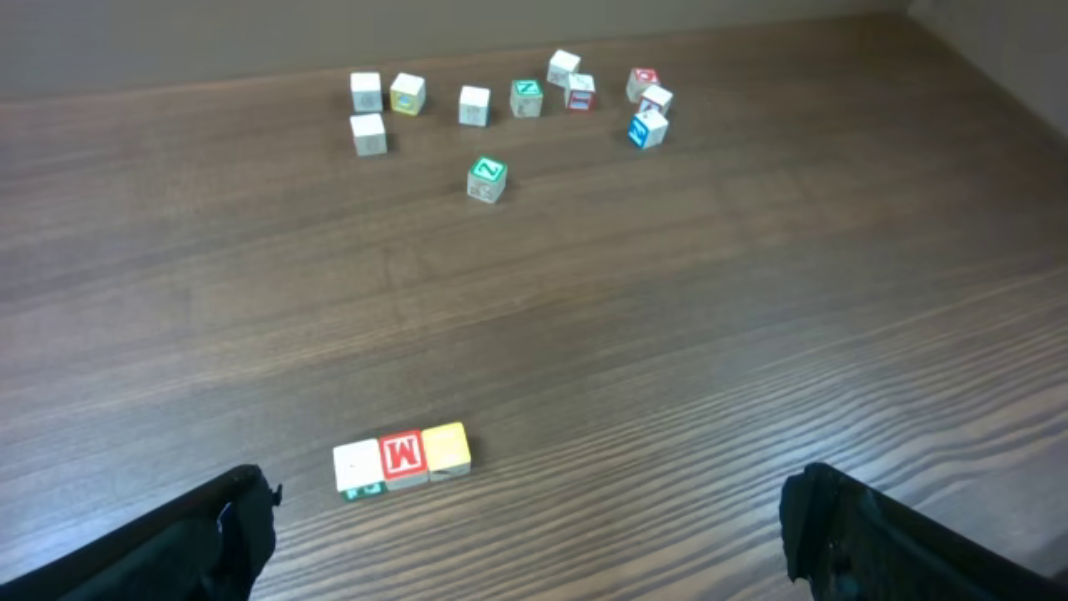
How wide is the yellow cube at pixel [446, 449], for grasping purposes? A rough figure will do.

Around 3cm

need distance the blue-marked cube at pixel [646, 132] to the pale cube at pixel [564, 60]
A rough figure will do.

Around 14cm

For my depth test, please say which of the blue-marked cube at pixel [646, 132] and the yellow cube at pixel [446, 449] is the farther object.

The blue-marked cube

